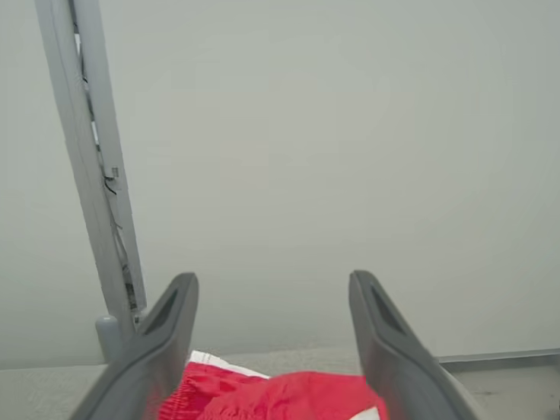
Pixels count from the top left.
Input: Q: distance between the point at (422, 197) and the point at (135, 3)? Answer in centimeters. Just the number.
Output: 48.8
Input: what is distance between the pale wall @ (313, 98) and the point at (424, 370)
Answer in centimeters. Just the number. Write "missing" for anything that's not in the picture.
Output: 50.2
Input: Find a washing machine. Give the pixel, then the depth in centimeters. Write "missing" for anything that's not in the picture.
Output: missing
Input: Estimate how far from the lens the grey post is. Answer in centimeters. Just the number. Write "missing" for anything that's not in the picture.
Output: 52.0
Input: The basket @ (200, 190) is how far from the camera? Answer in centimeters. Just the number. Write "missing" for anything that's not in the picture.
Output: missing
